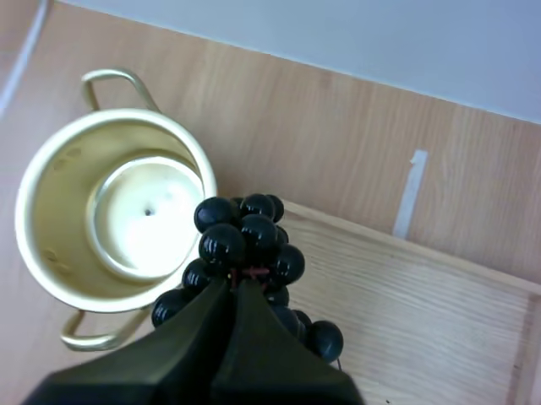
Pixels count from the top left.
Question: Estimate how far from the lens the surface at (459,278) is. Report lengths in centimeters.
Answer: 27.8 cm

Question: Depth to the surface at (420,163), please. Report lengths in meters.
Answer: 0.300 m

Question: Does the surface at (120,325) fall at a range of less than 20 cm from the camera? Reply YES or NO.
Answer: NO

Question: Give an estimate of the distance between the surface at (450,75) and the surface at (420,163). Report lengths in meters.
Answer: 0.088 m

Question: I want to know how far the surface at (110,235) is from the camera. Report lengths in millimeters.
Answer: 243 mm

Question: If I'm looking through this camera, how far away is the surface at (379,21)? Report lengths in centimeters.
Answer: 26.7 cm

